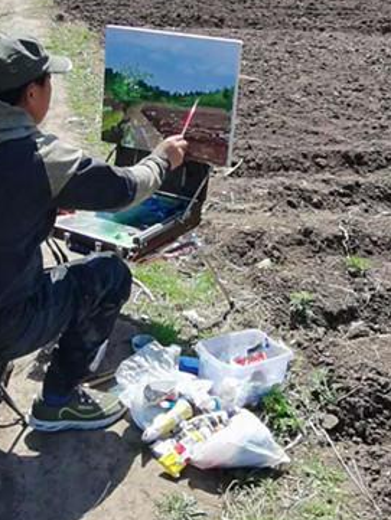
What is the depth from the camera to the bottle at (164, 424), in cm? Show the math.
Edges: (142, 441), (190, 404)
True span across the view ≈ 28.2 cm
Apparent span = √((190 − 142)² + (441 − 404)²) = 61 px
Focal length ≈ 760 px
Depth = focal length × true span / apparent span = 760 × 28.2 / 61 = 351.3 cm
